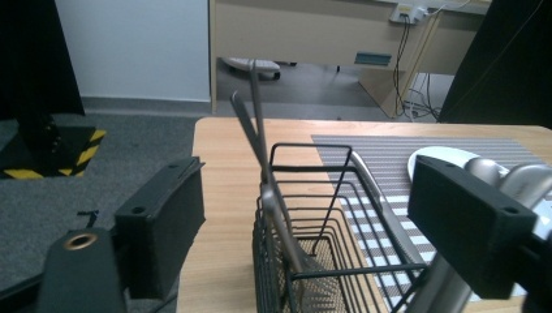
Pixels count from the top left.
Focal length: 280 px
Let me know the depth of the spot at x=491, y=93. Report lengths in meters. No need to be exact. Answer: 1.4 m.
How much distance separates the camera from the spot at x=507, y=42? Report lengths in meters. No need to be exact. Answer: 1.3 m.
What margin of depth does the spot at x=199, y=26 have over the spot at x=21, y=194? Report lengths in meters. No need to be exact. Answer: 0.3 m.
Which is the more distant of the spot at x=119, y=52 and the spot at x=481, y=162? Answer: The spot at x=119, y=52.
Can you tell if the spot at x=132, y=64 is more than 2 m away from the camera? Answer: No.
Q: distance between the spot at x=481, y=162 and the spot at x=21, y=194? Report lengths in meters. No need to be exact. Answer: 1.3 m.
